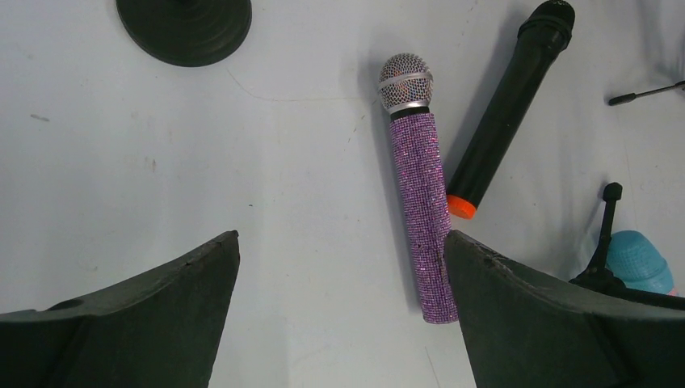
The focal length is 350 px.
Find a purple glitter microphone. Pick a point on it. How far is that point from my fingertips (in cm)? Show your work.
Where the fingertips would meet: at (341, 239), depth ≈ 14.9 cm
Purple glitter microphone: at (405, 86), depth ≈ 29.6 cm
Ahead = object depth - fingertip depth = 29.6 - 14.9 = 14.7 cm
Right of the fingertips ≈ 5.4 cm
Down from the fingertips ≈ -11.1 cm
Total distance = √(ahead² + right² + down²) = √(14.7² + 5.4² + (-11.1)²) = 19.2 cm
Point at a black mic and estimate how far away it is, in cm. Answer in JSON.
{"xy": [545, 28], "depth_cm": 33.7}
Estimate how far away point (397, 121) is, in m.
0.306
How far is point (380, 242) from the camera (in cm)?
32.5
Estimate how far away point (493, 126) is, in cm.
32.7
